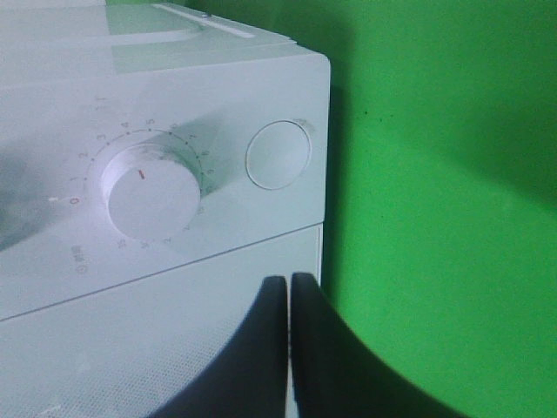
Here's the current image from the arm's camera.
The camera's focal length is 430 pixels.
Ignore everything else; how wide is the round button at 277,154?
Maybe 0.035 m.
